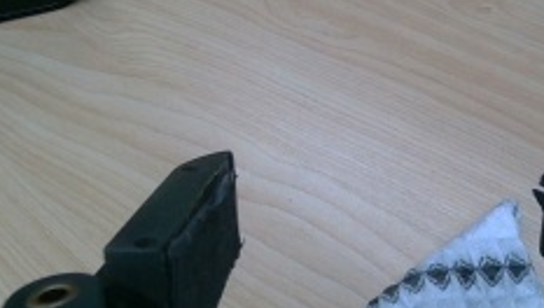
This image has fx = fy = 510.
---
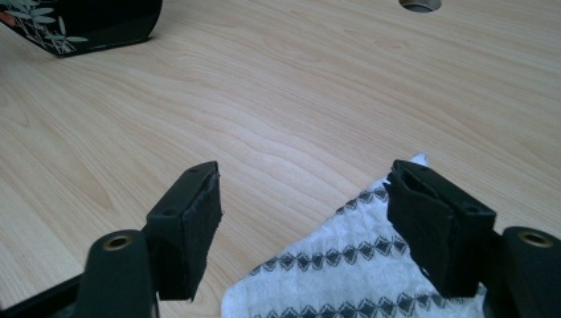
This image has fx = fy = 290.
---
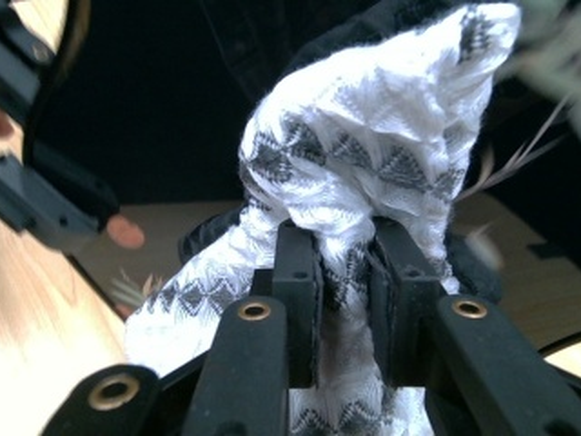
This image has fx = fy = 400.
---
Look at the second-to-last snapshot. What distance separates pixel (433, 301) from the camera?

About 5.9 in

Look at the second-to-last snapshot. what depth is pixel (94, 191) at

About 9.1 in

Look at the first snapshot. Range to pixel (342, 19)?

About 12.7 in

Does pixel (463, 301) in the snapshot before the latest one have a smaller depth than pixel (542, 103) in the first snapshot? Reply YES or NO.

YES

